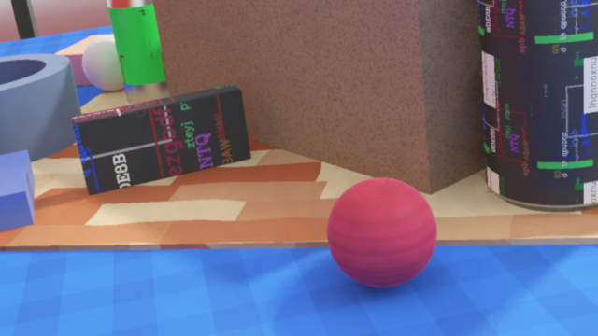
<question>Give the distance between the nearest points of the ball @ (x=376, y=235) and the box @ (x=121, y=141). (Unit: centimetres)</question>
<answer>Approximately 14.2 centimeters.</answer>
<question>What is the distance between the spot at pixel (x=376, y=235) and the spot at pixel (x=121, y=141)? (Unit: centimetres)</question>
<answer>Approximately 19.4 centimeters.</answer>
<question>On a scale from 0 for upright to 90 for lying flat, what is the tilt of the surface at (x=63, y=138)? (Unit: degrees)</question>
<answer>Approximately 0 degrees.</answer>
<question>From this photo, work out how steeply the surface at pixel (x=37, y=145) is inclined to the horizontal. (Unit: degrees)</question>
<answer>Approximately 90 degrees.</answer>
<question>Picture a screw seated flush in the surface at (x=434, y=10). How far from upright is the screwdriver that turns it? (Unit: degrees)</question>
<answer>Approximately 90 degrees.</answer>
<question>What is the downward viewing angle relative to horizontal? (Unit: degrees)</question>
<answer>Approximately 21 degrees.</answer>
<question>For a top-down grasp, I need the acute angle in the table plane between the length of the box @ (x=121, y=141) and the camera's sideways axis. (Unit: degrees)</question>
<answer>Approximately 19 degrees.</answer>
